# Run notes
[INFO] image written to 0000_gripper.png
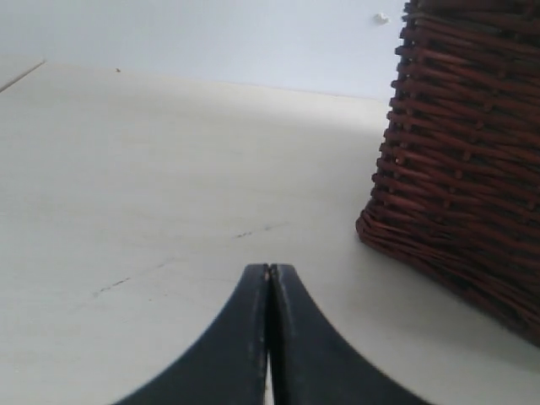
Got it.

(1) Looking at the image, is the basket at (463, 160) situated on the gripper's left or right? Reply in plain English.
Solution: Right, judging by the image.
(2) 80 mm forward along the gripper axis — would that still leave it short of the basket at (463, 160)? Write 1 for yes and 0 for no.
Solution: 1
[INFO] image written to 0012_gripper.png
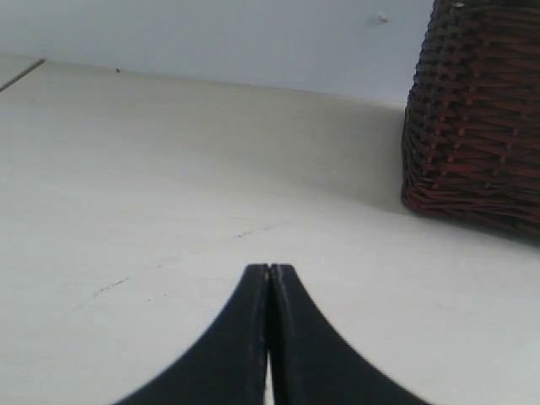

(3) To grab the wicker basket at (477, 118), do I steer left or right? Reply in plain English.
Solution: Right, as far as I can tell.
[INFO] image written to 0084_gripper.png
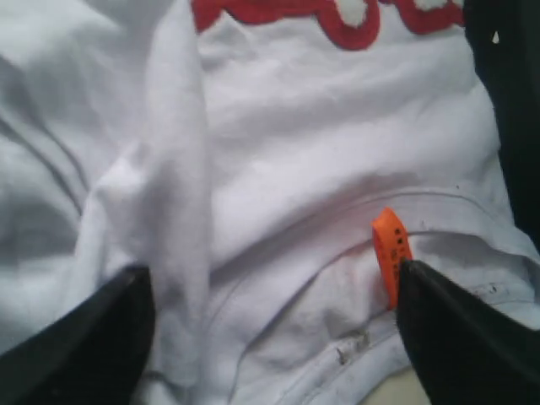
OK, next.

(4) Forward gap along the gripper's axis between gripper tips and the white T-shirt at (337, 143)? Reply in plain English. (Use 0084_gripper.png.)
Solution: 68 mm or so.
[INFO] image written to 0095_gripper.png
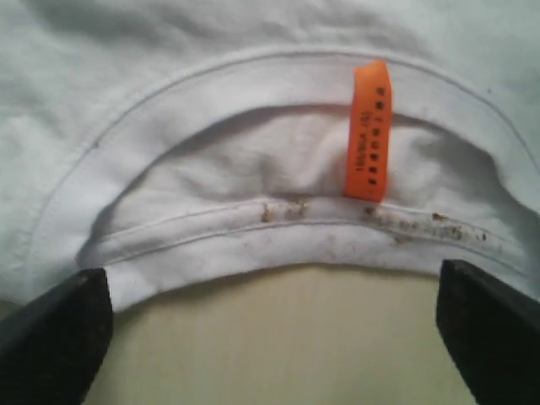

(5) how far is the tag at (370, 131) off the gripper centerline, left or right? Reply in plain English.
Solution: 30 mm right to line up with the tag at (370, 131).
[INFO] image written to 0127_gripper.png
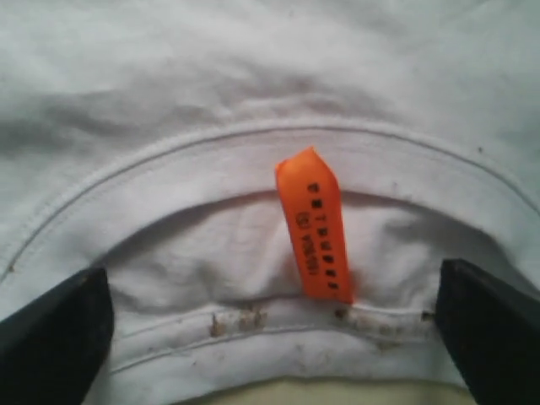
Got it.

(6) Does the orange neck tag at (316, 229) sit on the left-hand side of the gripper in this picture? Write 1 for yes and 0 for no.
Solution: 0
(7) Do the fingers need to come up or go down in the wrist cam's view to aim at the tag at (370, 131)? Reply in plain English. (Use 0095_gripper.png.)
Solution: It has to go up to point at the tag at (370, 131).
